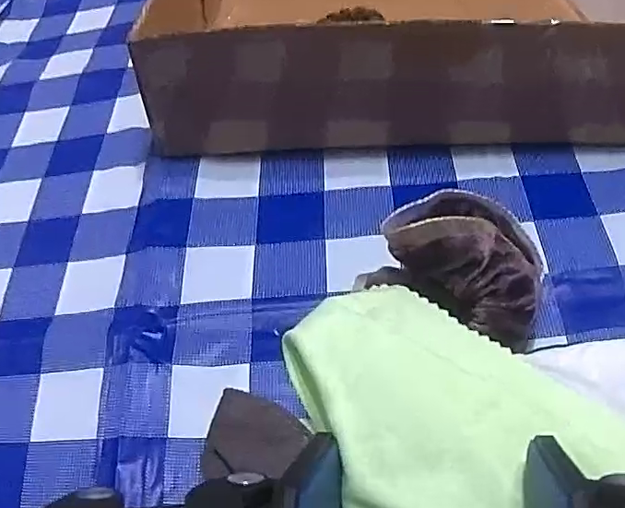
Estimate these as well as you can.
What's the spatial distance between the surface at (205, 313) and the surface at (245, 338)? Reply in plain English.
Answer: The surface at (245, 338) lies at a distance from the surface at (205, 313) of about 20 millimeters.
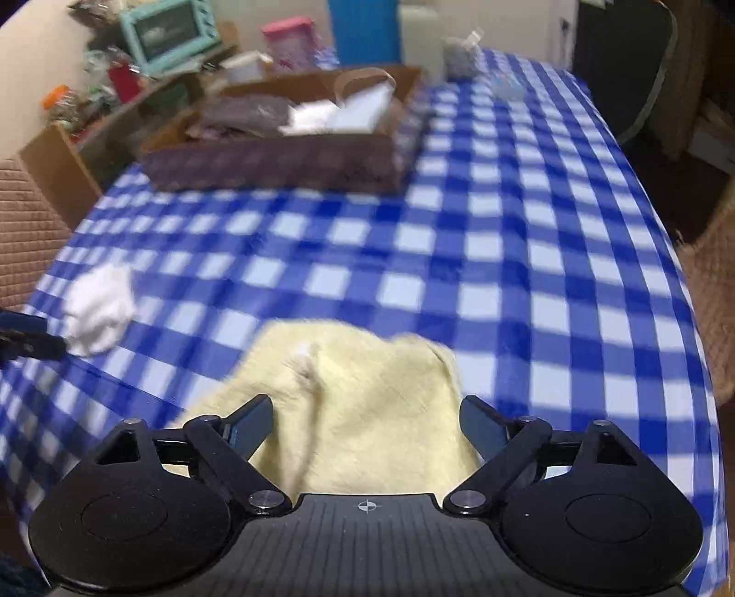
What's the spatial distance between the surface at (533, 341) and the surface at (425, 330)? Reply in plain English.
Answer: The surface at (425, 330) lies at a distance from the surface at (533, 341) of about 73 millimeters.
